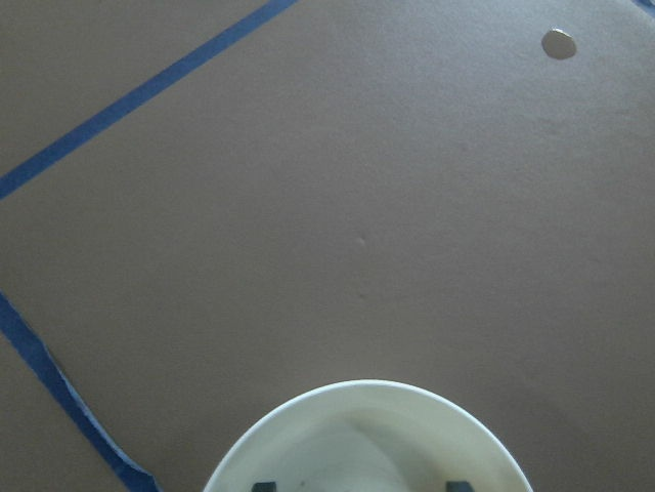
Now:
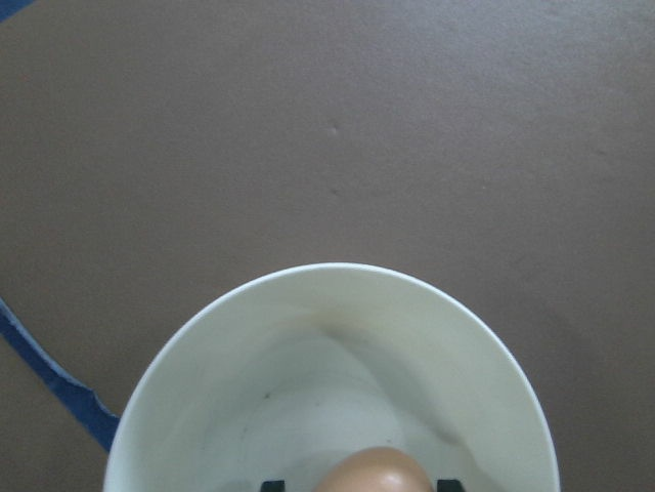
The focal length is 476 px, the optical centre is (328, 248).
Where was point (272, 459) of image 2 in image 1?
out of view
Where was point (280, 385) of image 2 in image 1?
[314, 474]
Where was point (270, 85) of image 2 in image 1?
[307, 200]
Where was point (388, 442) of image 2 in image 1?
out of view
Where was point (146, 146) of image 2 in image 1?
[201, 255]
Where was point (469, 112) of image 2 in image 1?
[479, 223]
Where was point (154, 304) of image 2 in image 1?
[206, 398]
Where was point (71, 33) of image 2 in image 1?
[138, 154]
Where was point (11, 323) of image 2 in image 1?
[85, 414]
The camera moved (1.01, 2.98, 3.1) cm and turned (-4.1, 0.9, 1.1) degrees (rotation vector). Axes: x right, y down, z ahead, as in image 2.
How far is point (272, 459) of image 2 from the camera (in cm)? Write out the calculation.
In image 1: out of view, so can't triangulate
Estimated depth ≈ 16.6 cm
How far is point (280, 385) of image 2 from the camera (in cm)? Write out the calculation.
In image 1: (314, 474)
Lens distortion: small
With the camera's turn undone = (314, 474) rotated by (4.1, -0.9, -1.1) degrees = (311, 434)
Shift in y = 434 − 385 = 49 px
Pixels from centre = 434 − 248 = 186 px
Depth = (focal length × move down − pixels from centre × move ahead) ÷ shift = (476 × 2.98 − 186 × 3.1) ÷ 49 = (1418.48 − 576.6) ÷ 49 = 841.88 ÷ 49 = 17.2 cm
